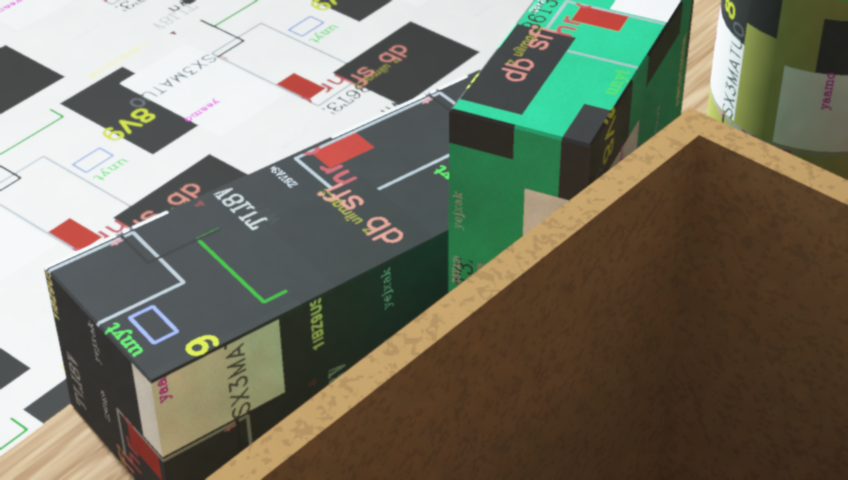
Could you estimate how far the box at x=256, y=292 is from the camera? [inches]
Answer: 21.9
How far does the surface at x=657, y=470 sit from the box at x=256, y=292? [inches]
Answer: 5.7
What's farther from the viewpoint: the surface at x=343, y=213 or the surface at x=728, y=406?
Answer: surface at x=343, y=213
